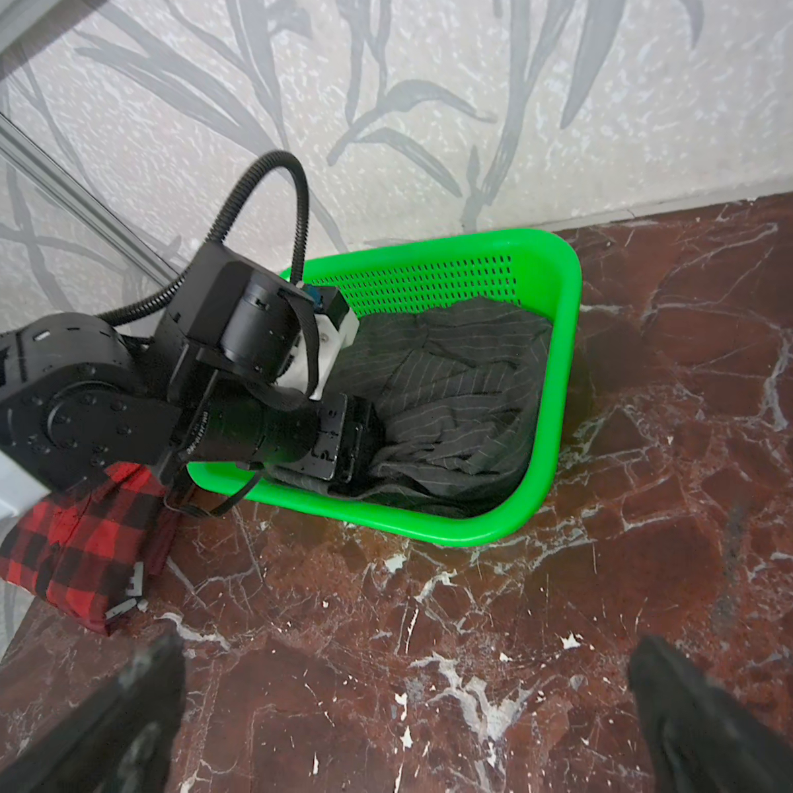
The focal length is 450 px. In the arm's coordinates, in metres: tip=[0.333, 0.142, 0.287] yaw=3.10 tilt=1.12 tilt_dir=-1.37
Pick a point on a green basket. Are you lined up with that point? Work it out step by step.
Green basket: at (518, 265)
Spot straight below the gripper: (581, 699)
Offset right in the picture: about 0.025 m, after correcting for the viewing angle (in raw pixels, the point is left of the landing spot)
Offset up in the picture: about 0.317 m
Picture right, in the arm's axes = (cos(yaw), sin(yaw)) = (cos(3.10), sin(3.10)) = (-0.999, 0.042)
Picture up, in the arm's axes = (-sin(yaw), cos(yaw)) = (-0.042, -0.999)
Move = offset right * picture right + offset up * picture up = 0.025 * (-0.999, 0.042) + 0.317 * (-0.042, -0.999) = (-0.038, -0.316) m
Goal = tip + move = (0.333, 0.142) + (-0.038, -0.316) = (0.295, -0.174) m
Distance to move = sqrt((-0.038)^2 + (-0.316)^2) = 0.318 m
Lined up (within 0.02 m)? 0.318 >= 0.02, so no
